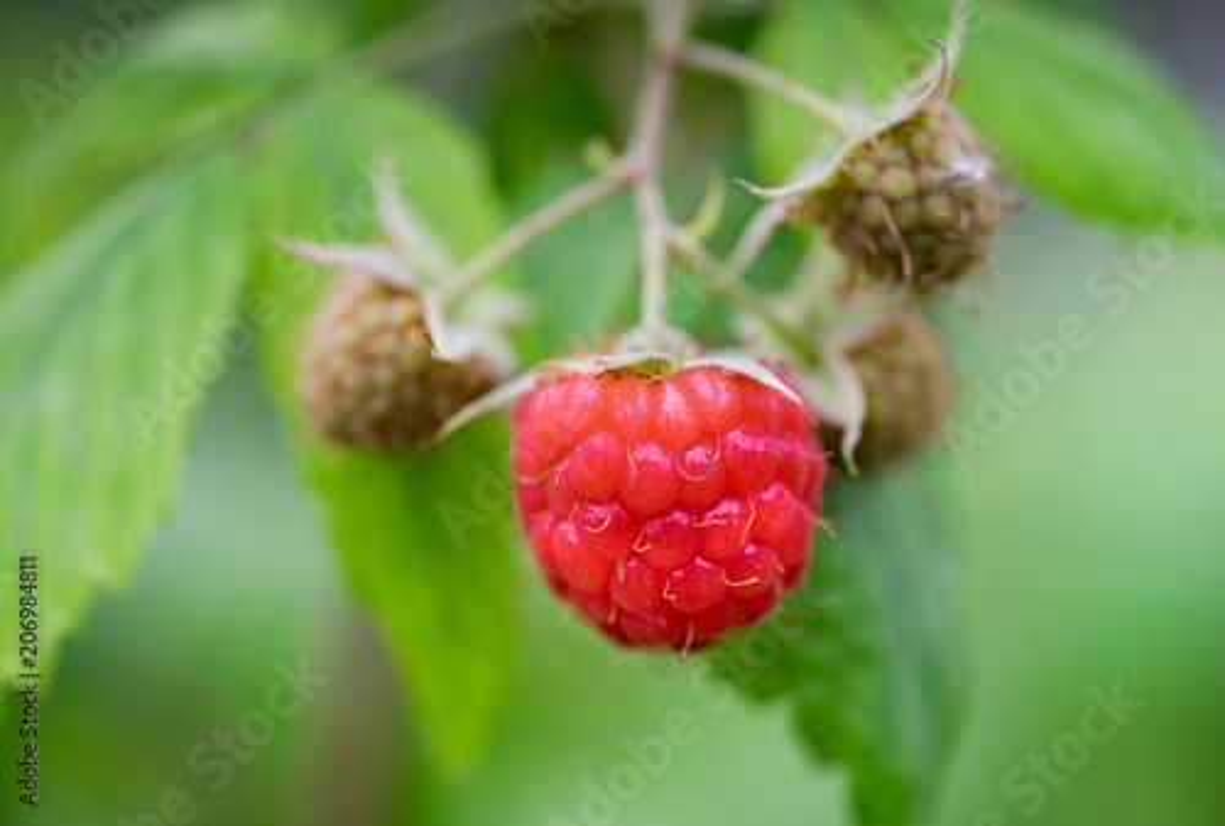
[request] From the camera, how far is the thin branch at (532, 231)?
[reply] About 12.6 centimetres.
[request] From the camera, how far is the ripe red raspberry at (667, 501)?
[reply] About 10.9 centimetres.
[request] From the camera, how far is the unripe green raspberry at (380, 368)?
[reply] About 12.8 centimetres.
[request] What width must the gripper clear to close on the ripe red raspberry at (667, 501)?
[reply] About 1.8 centimetres.
[request] The unripe green raspberry at (380, 368): how wide?
[reply] About 1.1 centimetres.
[request] Estimate the physical length of the thin branch at (532, 231) from the picture.
[reply] About 1.5 centimetres.
[request] Say how far the thin branch at (532, 231) is from the unripe green raspberry at (380, 368).
[reply] About 1.4 centimetres.
